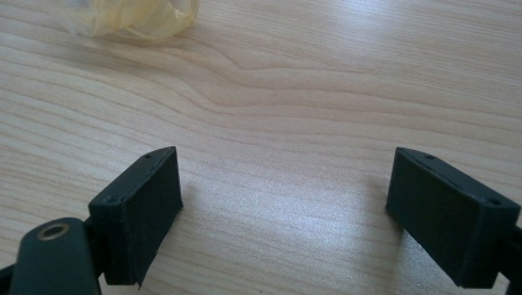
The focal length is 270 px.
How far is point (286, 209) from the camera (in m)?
0.102
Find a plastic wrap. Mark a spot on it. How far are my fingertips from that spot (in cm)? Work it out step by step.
Where the fingertips would meet: at (281, 162), depth ≈ 11.2 cm
Plastic wrap: at (147, 20), depth ≈ 14.1 cm
Forward = object depth - fingertip depth = 14.1 - 11.2 = 2.9 cm
Right of the fingertips ≈ -6.9 cm
Down from the fingertips ≈ -7.4 cm
Straight-line distance = √(forward² + right² + down²) = √(2.9² + (-6.9)² + (-7.4)²) = 10.5 cm
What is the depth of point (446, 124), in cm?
12.1
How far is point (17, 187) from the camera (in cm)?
10.6
